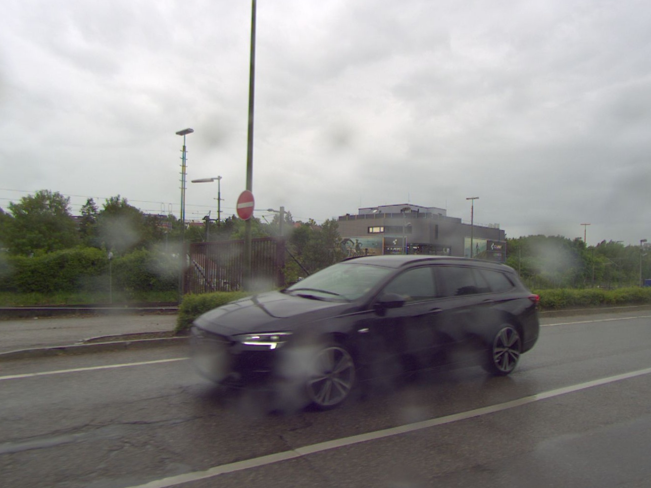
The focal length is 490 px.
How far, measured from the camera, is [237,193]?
10.1 meters

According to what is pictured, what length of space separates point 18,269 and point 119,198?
650 inches

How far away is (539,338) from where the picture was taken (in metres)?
6.86

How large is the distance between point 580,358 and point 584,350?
0.61 m

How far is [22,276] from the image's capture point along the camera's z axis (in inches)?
1693

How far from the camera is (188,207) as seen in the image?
9.87 metres

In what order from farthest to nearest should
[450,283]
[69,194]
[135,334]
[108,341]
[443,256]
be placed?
[69,194]
[443,256]
[135,334]
[108,341]
[450,283]

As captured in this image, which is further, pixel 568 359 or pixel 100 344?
pixel 568 359

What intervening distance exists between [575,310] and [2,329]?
1359 centimetres

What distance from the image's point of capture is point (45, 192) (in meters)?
52.0

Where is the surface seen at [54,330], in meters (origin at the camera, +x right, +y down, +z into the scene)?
(-5.19, 1.60, 9.13)

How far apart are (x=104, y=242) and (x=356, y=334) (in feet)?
181

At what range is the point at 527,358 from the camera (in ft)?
22.5

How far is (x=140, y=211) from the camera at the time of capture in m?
58.9

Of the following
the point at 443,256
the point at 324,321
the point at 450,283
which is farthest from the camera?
the point at 443,256

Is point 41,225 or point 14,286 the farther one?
point 41,225

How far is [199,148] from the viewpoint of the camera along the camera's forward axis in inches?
383

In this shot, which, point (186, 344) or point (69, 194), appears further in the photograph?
point (69, 194)

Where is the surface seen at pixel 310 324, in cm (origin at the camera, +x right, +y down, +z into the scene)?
(-16, 82, 517)

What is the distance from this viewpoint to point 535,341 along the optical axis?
22.0ft

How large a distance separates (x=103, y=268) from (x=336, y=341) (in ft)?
157

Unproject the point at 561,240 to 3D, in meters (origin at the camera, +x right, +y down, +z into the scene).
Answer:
(24.07, -0.36, 50.81)

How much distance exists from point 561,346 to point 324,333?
15.8ft
